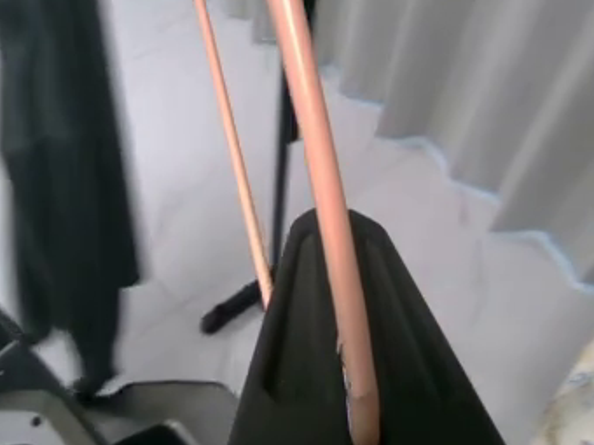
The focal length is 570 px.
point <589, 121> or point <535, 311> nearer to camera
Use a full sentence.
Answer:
When point <589, 121> and point <535, 311> are compared by distance to the camera, the closer is point <589, 121>.
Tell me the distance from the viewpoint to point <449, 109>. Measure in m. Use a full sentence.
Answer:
The estimated depth of point <449, 109> from the camera is 1.51 meters.
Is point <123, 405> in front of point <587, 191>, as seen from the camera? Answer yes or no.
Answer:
Yes.
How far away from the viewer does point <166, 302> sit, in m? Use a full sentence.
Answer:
The distance between the lens and point <166, 302> is 1.28 meters.
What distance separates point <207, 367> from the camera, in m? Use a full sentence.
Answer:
From the viewpoint of this photo, point <207, 367> is 1.20 meters away.
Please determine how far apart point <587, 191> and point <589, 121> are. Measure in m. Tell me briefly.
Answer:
Straight-line distance, point <587, 191> to point <589, 121>: 0.19 meters.
